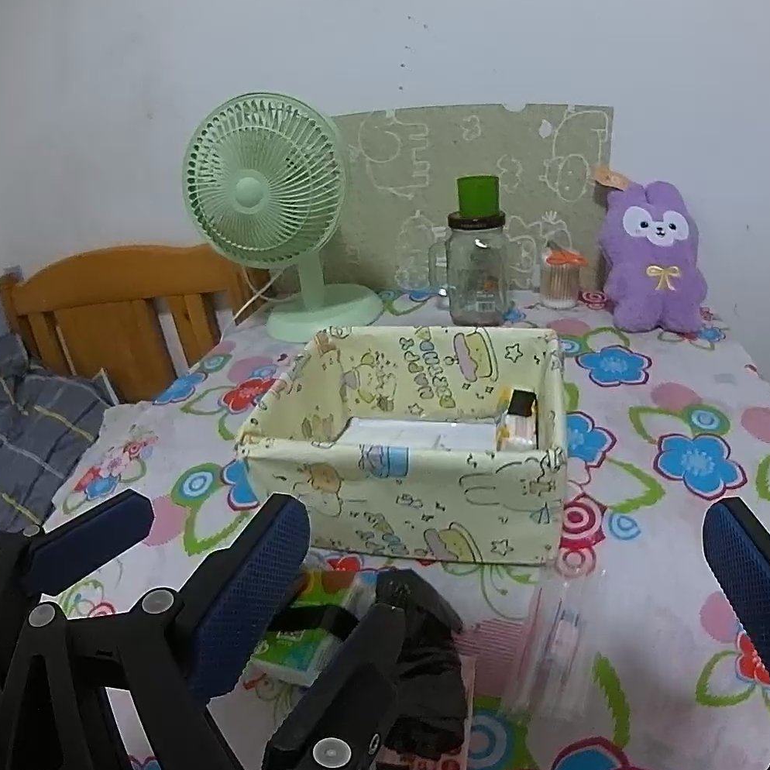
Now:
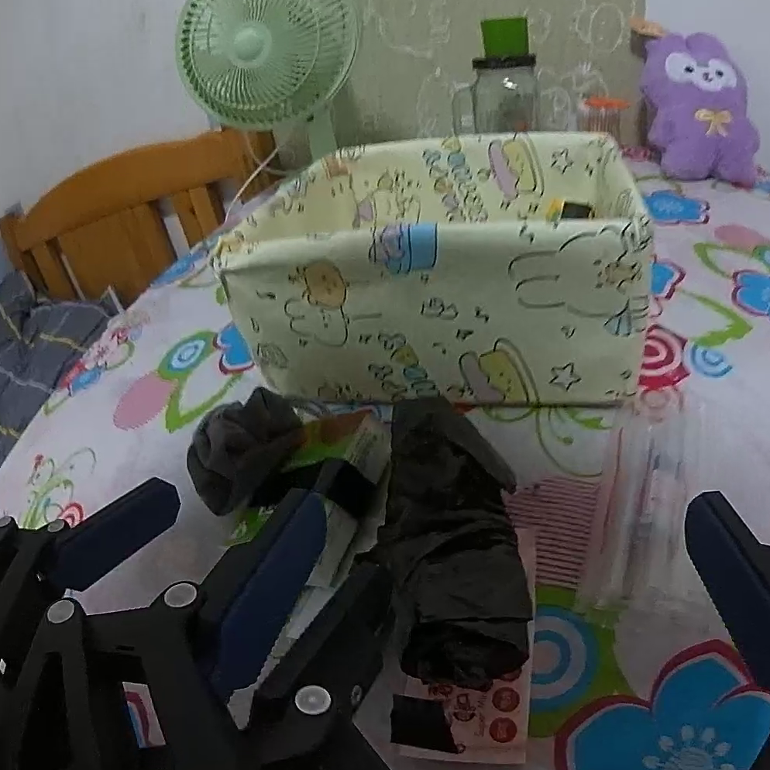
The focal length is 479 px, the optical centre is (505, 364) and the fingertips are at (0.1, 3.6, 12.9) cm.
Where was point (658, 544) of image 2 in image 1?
[556, 675]
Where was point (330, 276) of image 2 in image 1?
[329, 473]
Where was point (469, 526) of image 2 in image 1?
[427, 658]
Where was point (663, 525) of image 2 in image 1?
[561, 661]
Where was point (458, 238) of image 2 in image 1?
[423, 462]
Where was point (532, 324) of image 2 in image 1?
[477, 514]
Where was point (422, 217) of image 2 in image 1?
[398, 393]
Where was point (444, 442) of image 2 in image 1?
[412, 605]
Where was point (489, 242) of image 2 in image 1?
[445, 466]
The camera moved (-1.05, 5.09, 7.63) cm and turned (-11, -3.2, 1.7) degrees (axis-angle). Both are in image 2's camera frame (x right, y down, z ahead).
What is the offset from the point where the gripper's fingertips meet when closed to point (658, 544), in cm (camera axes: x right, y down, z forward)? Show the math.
In image 1: (556, 675)
Lens distortion: large, but it mostly cancels out here
Without the rotation = (556, 675) rotated by (11, 3.2, -1.7) degrees = (584, 557)
Shift in x = 584 − 658 = -74 px
Pixels from centre = 584 − 505 = 79 px
Depth = (focal length × move right − pixels from centre × move ahead) ÷ shift = (479 × (-1.05) − 79 × 7.63) ÷ (-74) = (-502.95 − 602.77) ÷ (-74) = -1105.72 ÷ (-74) = 14.9 cm
Right of the camera ≈ 5.3 cm
Down from the camera ≈ 6.2 cm
Offset = (right, down, depth) − fingertips = (5.3, 6.2, 14.9) − (0.1, 3.6, 12.9) = (5.2, 2.6, 2.0) cm
Is that point where the fingertips would close? no
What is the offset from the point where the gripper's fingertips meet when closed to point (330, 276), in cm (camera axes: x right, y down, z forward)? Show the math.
In image 1: (329, 473)
Lens distortion: too large to triangulate
Depth ≈ 18.7 cm
Right of the camera ≈ -7.3 cm
Down from the camera ≈ -3.6 cm
Offset = (right, down, depth) − fingertips = (-7.3, -3.6, 18.7) − (0.1, 3.6, 12.9) = (-7.4, -7.2, 5.8) cm
Is that point where the fingertips would close? no
